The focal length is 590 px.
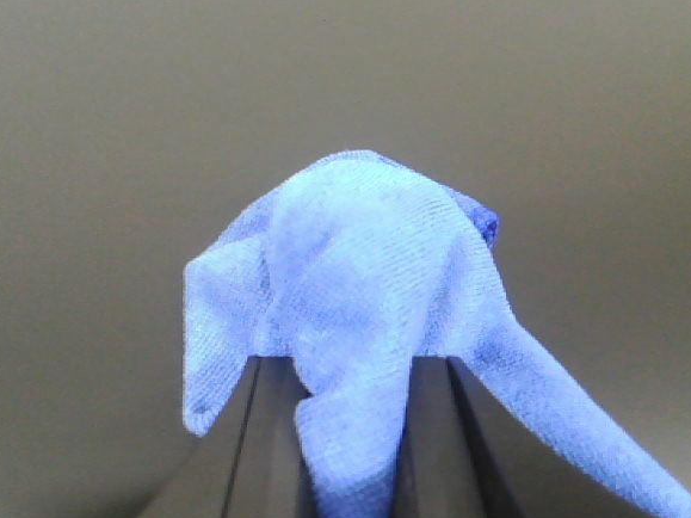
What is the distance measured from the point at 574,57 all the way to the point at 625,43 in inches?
1.23

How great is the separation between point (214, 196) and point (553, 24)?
0.626 feet

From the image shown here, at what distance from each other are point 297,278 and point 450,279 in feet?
0.104

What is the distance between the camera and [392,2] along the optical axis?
29.4 centimetres

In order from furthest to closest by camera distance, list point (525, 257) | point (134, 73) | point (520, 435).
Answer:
point (134, 73), point (525, 257), point (520, 435)

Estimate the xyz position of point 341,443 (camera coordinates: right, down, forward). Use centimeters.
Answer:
(-0.1, 2.9, 9.3)

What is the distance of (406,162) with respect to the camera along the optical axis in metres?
0.258

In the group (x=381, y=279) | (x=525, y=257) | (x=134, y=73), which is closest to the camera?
(x=381, y=279)

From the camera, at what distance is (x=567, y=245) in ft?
0.692

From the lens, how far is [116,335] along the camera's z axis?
22.4cm

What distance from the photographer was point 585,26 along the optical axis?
297 mm

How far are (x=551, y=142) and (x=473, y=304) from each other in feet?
0.496

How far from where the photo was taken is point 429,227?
0.118m

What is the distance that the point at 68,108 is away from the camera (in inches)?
10.24

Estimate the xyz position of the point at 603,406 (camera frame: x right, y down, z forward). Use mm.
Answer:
(92, 53, 213)

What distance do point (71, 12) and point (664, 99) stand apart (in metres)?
0.280

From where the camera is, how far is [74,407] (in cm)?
20.7

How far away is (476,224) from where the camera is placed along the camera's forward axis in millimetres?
144

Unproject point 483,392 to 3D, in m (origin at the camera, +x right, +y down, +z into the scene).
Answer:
(0.022, 0.021, 0.094)

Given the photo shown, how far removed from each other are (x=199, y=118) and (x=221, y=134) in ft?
0.035

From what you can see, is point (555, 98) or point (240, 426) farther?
point (555, 98)

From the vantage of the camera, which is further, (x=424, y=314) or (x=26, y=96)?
(x=26, y=96)

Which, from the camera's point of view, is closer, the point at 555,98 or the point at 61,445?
the point at 61,445
